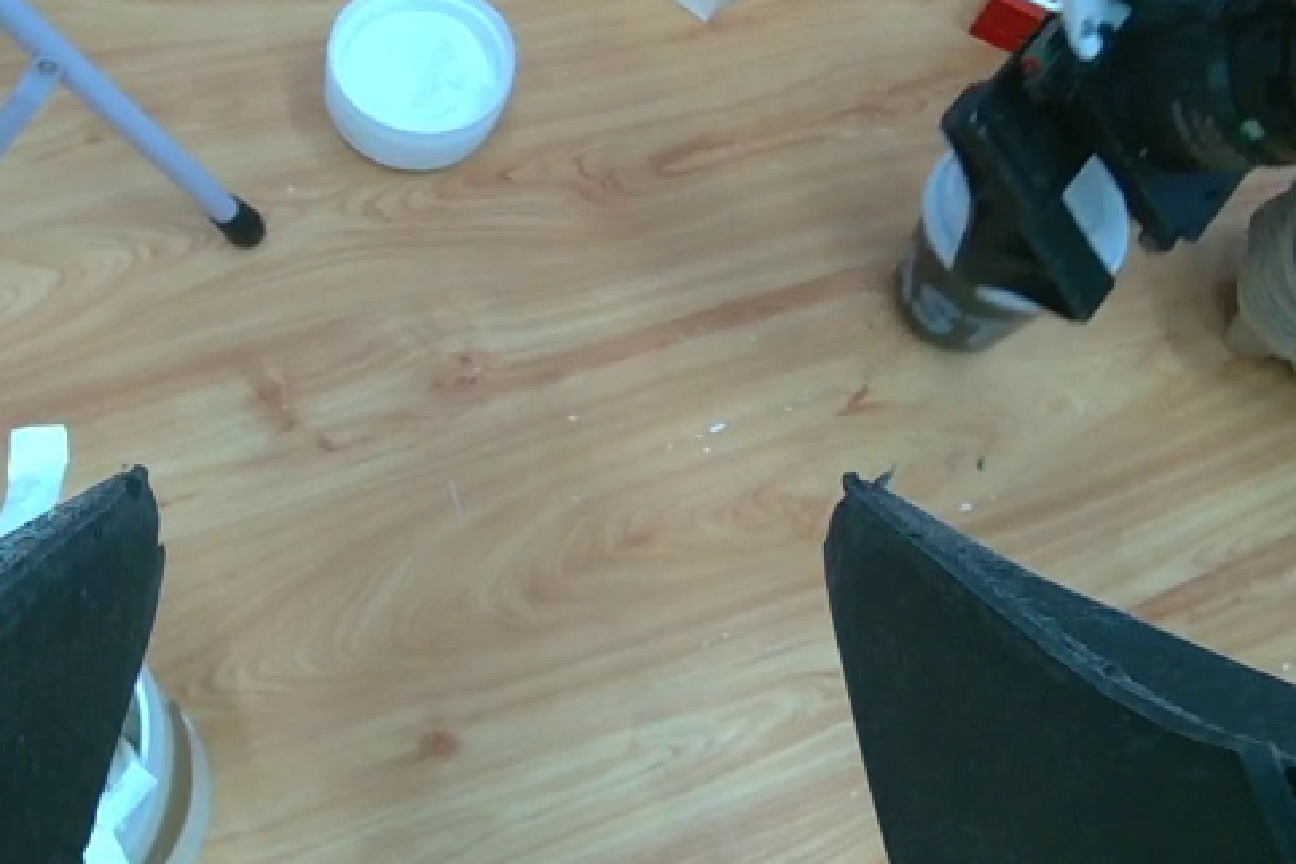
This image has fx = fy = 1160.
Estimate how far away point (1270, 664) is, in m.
0.542
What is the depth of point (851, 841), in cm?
48.4
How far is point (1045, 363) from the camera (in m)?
0.598
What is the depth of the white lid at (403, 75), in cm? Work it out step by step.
Physical span ≈ 9.3 cm
Opposite edges: (326, 75), (513, 75)
Span in the image = 513 - 326 = 187 px
Depth = focal length · physical span / span in the image = 1160 · 9.3 / 187 = 57.7 cm
